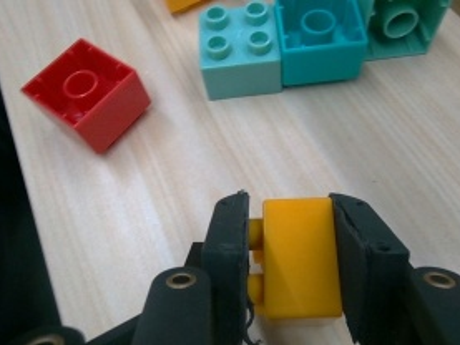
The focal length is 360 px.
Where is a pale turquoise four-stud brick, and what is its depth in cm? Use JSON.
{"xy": [239, 45], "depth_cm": 14.0}
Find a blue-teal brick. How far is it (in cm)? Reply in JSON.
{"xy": [321, 38], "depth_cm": 13.9}
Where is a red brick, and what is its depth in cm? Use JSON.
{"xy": [87, 93], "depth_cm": 13.3}
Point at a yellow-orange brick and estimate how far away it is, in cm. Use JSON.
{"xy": [299, 256], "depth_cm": 9.2}
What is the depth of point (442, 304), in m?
0.061
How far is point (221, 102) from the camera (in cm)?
15.3
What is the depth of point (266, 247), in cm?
9.3
